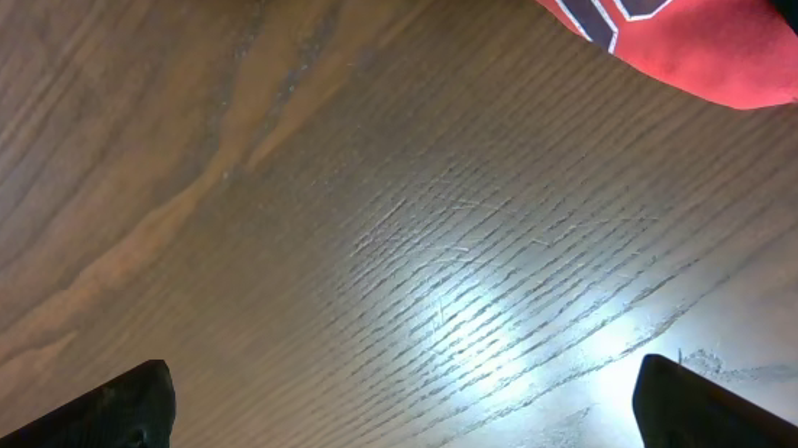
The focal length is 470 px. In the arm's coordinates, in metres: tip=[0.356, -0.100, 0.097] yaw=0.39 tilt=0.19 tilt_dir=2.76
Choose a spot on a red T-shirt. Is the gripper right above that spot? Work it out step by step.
Red T-shirt: at (685, 21)
Going straight down, the gripper lands at: (436, 231)
Offset right in the picture ≈ 0.081 m
Offset up in the picture ≈ 0.080 m
Picture right, in the arm's axes = (cos(yaw), sin(yaw)) = (cos(0.39), sin(0.39)) = (0.925, 0.380)
Picture up, in the arm's axes = (-sin(yaw), cos(yaw)) = (-0.380, 0.925)
Move = offset right × picture right + offset up × picture up = 0.081 × (0.925, 0.380) + 0.080 × (-0.380, 0.925) = (0.045, 0.105) m
Goal = tip + move = (0.356, -0.100) + (0.045, 0.105) = (0.401, 0.005) m
Distance to move = √(0.045² + 0.105²) = 0.114 m
Lined up (within 0.02 m)? 0.114 ≥ 0.02, so no
